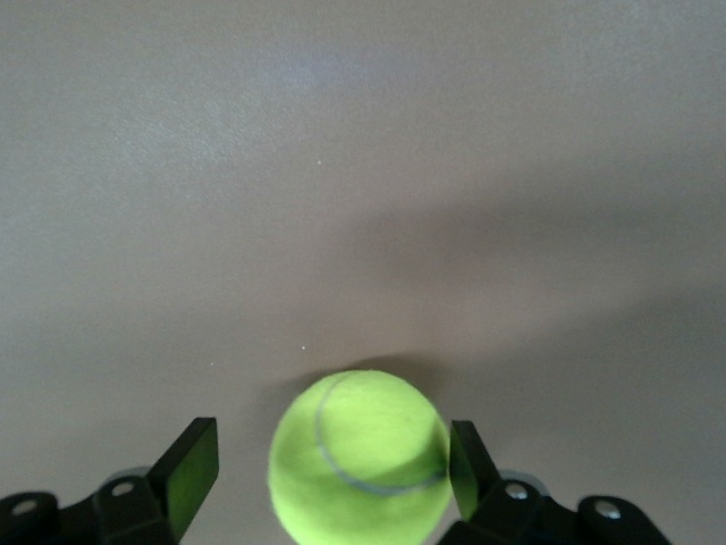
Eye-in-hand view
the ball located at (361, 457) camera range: 133 millimeters.
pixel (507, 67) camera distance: 151 millimeters.
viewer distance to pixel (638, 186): 156 millimeters.
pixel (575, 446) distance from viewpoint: 178 millimeters.
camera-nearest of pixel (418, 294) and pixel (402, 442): Pixel (402, 442).
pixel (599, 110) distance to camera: 152 millimeters.
